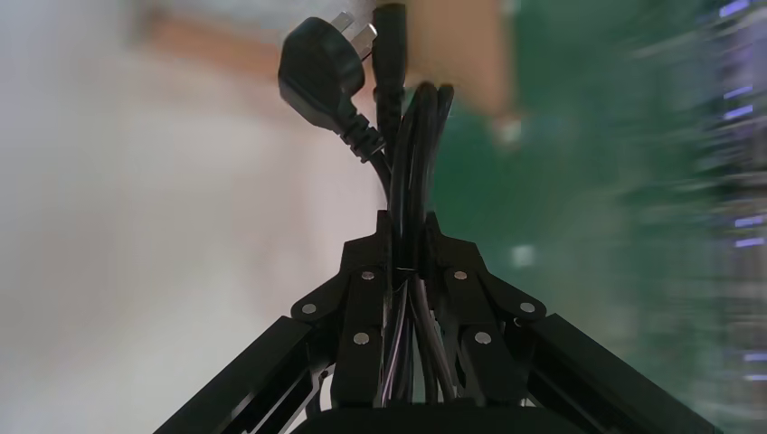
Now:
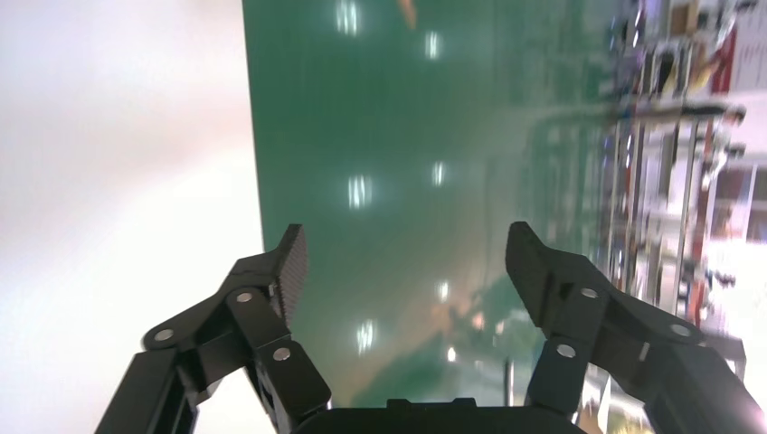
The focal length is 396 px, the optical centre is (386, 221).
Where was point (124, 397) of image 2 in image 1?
on the gripper
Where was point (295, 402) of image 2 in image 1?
on the gripper
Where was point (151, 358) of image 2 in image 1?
on the gripper
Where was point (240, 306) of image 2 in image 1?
on the gripper
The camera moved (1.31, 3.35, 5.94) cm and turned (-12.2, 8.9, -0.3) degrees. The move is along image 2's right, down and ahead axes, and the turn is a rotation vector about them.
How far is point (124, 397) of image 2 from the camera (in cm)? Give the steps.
In image 1: it moves with the camera, so can't triangulate
Estimated depth ≈ 7.6 cm
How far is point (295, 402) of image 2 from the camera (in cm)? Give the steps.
In image 1: it moves with the camera, so can't triangulate
Estimated depth ≈ 7.4 cm
